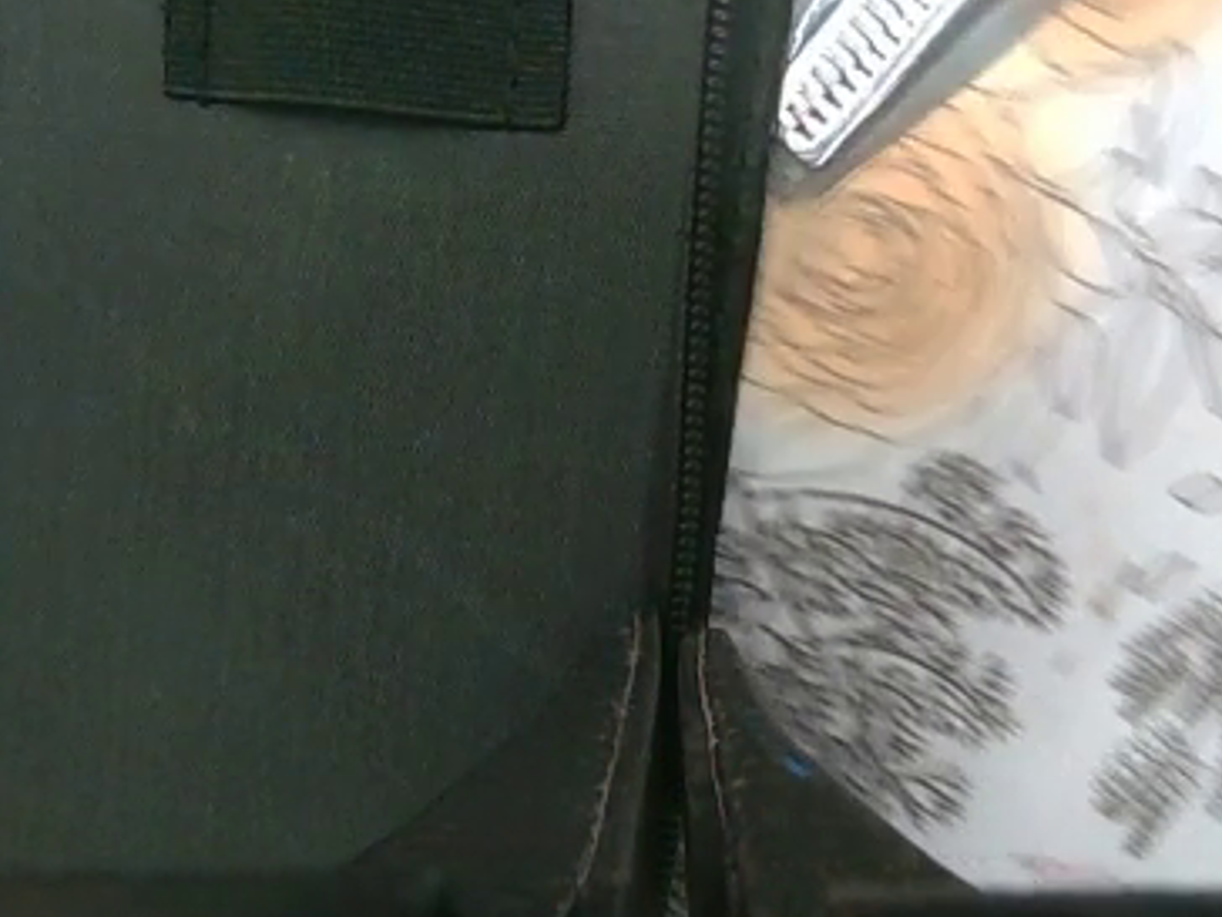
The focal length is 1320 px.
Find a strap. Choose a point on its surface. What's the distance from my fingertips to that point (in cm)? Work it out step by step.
Where the fingertips would meet: pixel (673, 652), depth: about 14.9 cm
Strap: pixel (276, 25), depth: about 14.1 cm
Forward = object depth - fingertip depth = 14.1 - 14.9 = -0.8 cm
Right of the fingertips: about -4.2 cm
Down from the fingertips: about -6.8 cm
Distance = sqrt(forward^2 + right^2 + down^2) = sqrt((-0.8)^2 + (-4.2)^2 + (-6.8)^2) = 8.0 cm
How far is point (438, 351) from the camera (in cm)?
14.8
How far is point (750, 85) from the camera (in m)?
0.140
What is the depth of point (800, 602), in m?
0.151
